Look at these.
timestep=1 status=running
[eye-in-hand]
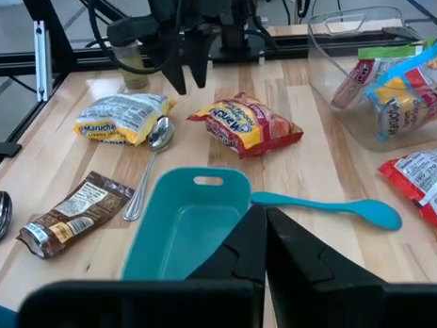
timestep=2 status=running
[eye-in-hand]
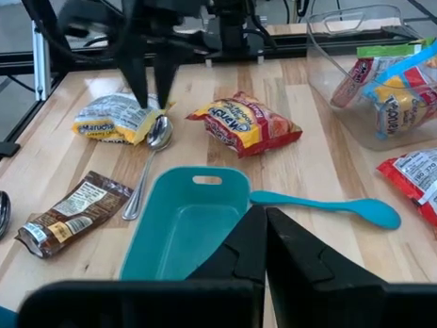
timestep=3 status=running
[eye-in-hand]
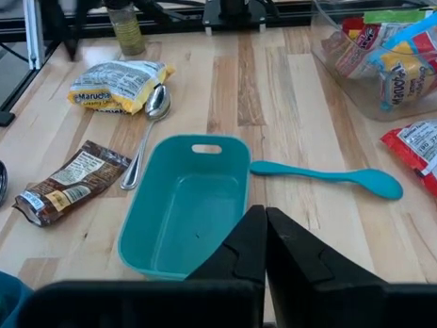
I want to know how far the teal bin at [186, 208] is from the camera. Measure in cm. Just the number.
34.4
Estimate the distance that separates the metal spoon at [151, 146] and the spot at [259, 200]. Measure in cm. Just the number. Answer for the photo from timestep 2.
18.4
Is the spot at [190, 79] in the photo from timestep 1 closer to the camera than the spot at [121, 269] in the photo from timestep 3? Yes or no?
No.
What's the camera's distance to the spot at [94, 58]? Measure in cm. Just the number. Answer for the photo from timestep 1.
68.4
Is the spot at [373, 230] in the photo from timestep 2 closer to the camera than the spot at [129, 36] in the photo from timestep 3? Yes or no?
Yes.
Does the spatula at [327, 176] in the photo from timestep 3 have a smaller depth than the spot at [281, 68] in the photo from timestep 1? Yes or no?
Yes.
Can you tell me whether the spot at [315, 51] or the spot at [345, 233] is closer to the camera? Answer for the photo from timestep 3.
spot at [345, 233]
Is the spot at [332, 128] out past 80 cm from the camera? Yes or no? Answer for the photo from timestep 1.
No.
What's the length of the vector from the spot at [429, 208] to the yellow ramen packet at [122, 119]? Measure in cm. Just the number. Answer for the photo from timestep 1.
41.4
